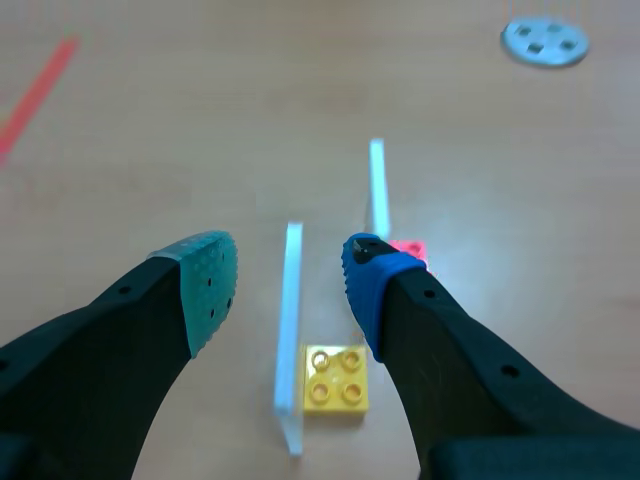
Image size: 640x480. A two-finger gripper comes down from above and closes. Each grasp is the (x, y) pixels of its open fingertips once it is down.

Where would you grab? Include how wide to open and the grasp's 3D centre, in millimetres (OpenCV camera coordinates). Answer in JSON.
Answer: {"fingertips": [[263, 314], [325, 309]], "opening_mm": 29, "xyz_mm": [-15, 35, 183]}

